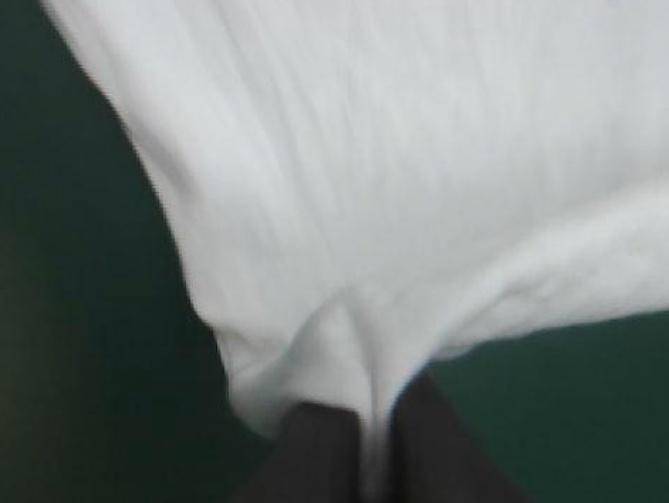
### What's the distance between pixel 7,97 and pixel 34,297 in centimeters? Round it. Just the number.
5

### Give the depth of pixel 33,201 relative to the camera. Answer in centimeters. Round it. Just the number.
18

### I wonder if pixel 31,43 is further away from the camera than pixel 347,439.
Yes

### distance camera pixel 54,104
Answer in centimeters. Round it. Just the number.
18

